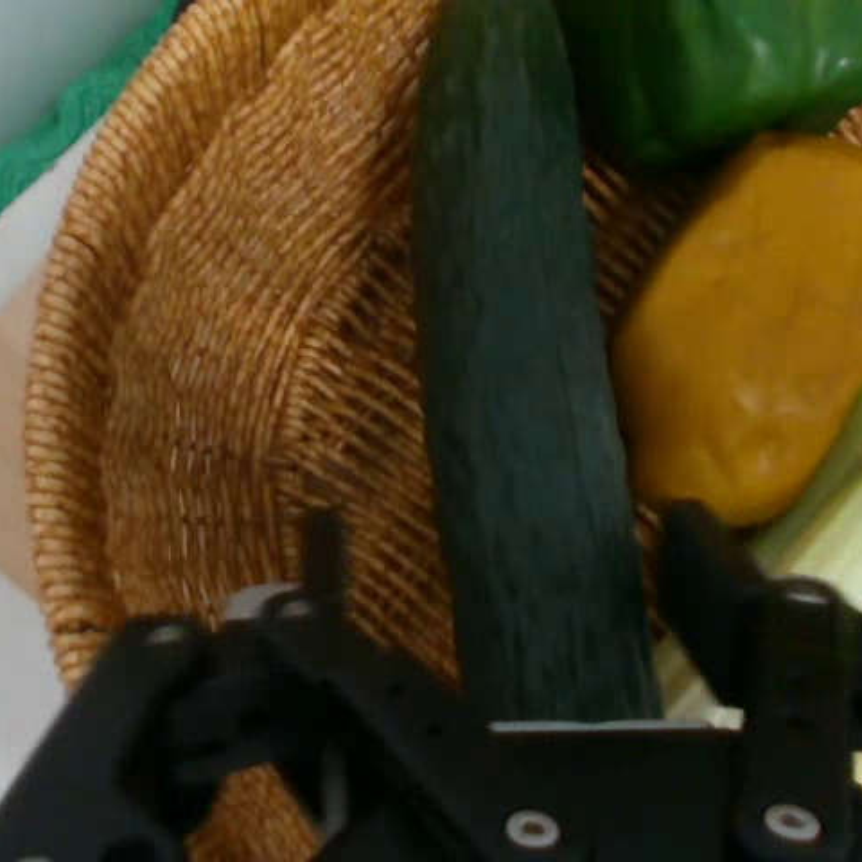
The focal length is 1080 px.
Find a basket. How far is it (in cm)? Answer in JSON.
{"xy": [185, 413], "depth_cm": 25.3}
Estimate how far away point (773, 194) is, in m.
0.230
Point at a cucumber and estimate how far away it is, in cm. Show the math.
Pixel: (525, 413)
Opposite edges: (421, 378), (604, 351)
Apparent span = √((604 - 421)² + (378 - 351)²) = 185 px
Actual span ≈ 3.7 cm
Depth = focal length × actual span / apparent span = 1080 × 3.7 / 185 = 21.6 cm
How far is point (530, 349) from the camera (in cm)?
21.2
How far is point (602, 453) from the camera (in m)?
0.205
